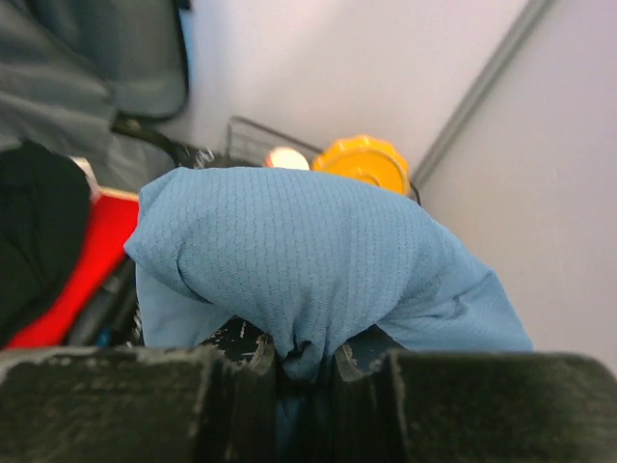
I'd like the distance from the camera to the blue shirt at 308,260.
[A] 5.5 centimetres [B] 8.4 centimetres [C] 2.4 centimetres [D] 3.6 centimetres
B
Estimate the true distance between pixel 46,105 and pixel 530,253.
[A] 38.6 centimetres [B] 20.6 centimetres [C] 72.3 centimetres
C
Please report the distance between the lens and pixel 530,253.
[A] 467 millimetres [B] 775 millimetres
A
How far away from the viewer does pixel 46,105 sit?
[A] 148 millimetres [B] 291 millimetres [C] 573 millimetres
C
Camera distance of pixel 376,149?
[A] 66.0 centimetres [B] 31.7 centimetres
A
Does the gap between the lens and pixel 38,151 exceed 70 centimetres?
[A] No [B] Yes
A
